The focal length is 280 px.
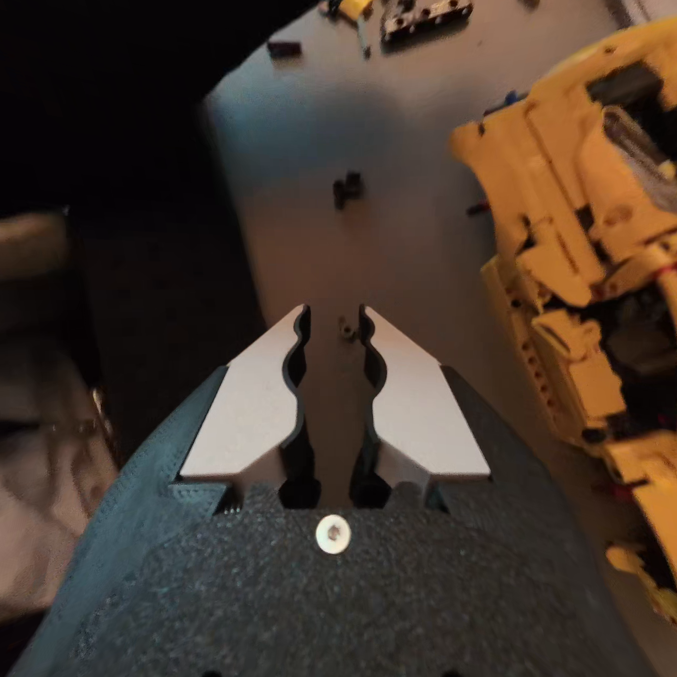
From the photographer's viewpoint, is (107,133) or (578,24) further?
(578,24)

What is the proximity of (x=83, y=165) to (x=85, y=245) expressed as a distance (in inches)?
1.87

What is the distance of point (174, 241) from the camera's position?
0.576ft

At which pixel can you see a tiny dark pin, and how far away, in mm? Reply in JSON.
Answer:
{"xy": [346, 326], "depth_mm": 173}

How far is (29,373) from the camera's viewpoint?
0.199 m

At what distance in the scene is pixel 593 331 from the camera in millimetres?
120

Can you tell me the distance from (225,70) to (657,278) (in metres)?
0.205

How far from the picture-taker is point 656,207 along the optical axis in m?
0.100

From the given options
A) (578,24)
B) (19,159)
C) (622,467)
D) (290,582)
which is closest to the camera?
(290,582)

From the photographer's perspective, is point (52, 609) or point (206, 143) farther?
point (206, 143)

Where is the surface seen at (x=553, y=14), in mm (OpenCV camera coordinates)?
(128, -193, 169)

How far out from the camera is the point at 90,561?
49mm

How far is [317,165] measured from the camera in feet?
0.615

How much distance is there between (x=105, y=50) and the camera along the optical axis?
0.367 feet

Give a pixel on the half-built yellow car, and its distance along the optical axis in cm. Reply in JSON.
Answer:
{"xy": [571, 274], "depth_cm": 11.7}

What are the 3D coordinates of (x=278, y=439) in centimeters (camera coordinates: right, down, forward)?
(-1.5, 2.5, 7.0)

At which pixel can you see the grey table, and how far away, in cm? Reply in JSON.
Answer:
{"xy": [329, 128], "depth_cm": 18.8}

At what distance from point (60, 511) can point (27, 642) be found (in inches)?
2.50

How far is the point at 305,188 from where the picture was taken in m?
0.188

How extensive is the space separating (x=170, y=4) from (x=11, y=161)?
0.343ft
